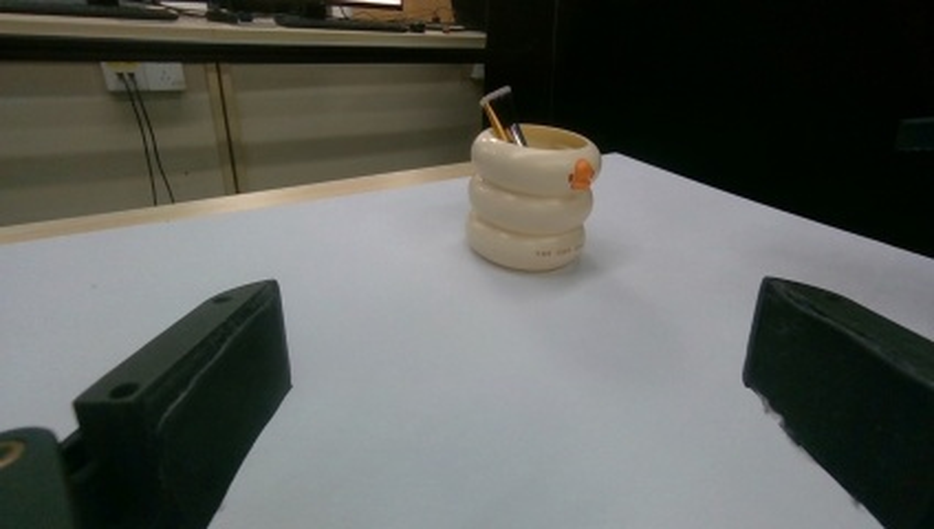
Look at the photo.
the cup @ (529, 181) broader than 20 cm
no
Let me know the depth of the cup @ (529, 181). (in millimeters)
342 mm
